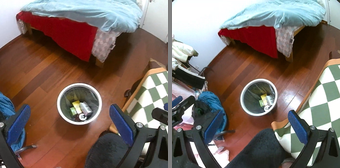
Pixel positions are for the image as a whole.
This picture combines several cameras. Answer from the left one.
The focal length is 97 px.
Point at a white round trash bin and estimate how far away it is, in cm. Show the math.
Position in the image: (60, 108)
Edge pixels: (56, 104), (102, 104)
Apparent size = 102 - 56 = 46 px
Real size ≈ 24.6 cm
Depth = focal length · real size / apparent size = 97 · 24.6 / 46 = 51.9 cm
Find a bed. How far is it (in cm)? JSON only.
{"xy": [84, 17], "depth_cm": 62.9}
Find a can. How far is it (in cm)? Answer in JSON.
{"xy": [82, 117], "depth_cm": 59.6}
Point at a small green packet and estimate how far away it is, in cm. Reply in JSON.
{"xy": [72, 111], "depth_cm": 65.3}
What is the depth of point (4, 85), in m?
0.903
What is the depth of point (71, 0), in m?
1.077
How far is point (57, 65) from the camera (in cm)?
103.5
